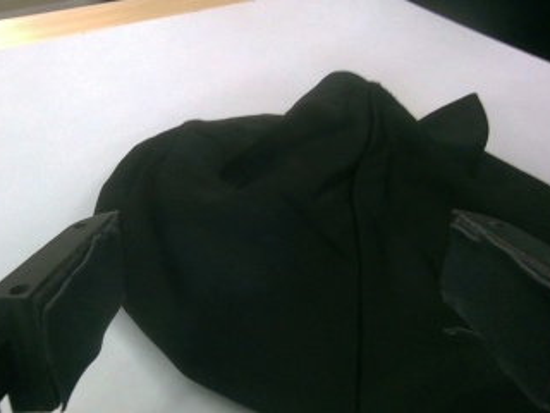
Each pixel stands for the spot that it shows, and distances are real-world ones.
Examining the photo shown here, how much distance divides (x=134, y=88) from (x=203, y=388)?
216 mm

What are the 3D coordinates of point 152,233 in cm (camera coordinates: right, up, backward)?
(-5.1, -1.1, -15.2)

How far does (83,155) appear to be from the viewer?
0.217 m

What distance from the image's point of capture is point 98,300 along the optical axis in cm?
7.7

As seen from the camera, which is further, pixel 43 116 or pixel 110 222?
pixel 43 116

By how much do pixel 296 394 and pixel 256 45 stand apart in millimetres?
312

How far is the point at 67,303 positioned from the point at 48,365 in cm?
1.1

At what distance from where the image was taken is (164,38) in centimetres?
32.7

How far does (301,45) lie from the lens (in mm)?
364

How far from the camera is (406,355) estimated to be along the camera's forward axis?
137 mm

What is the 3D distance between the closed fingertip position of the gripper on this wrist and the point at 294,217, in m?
0.060

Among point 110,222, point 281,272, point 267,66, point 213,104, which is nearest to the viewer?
point 110,222

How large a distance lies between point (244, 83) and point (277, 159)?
137 millimetres

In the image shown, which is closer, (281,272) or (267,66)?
(281,272)

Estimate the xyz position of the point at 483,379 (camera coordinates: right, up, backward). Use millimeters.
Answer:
(71, -59, -132)

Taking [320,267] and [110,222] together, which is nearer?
[110,222]

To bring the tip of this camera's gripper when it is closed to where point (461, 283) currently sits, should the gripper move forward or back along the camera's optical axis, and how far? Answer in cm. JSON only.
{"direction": "back", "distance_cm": 3.0}

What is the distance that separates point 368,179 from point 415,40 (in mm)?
297

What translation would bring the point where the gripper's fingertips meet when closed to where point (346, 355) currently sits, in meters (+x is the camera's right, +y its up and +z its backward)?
(0.024, -0.045, -0.019)

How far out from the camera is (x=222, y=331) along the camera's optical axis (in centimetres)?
13.0

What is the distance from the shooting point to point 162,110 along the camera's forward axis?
0.851 feet

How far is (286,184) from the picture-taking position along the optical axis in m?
0.182

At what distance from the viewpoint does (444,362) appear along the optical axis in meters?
0.137

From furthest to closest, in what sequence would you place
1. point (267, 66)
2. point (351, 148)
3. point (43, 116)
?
point (267, 66), point (43, 116), point (351, 148)

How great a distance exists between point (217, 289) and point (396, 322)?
0.230ft

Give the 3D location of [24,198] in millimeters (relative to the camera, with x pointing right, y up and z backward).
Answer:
(-134, 4, -189)

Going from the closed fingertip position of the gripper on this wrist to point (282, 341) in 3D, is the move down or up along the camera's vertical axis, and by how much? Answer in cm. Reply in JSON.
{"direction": "down", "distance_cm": 4.0}
